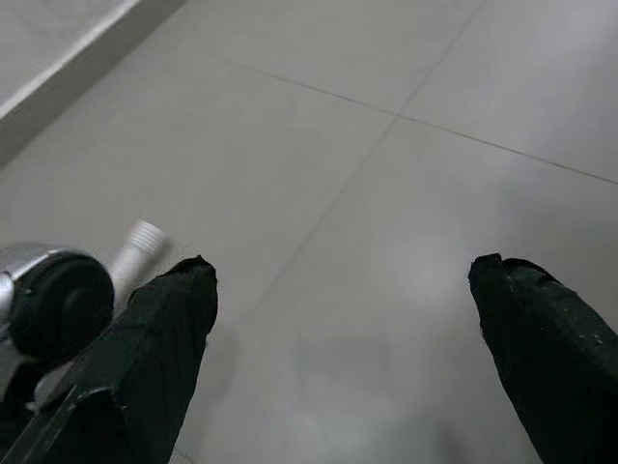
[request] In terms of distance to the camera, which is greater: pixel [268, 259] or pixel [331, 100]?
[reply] Pixel [331, 100].
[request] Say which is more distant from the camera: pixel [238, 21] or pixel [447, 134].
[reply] Pixel [238, 21].
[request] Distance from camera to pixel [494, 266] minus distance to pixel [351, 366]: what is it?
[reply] -340 millimetres.
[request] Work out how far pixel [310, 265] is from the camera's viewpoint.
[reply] 513 millimetres.
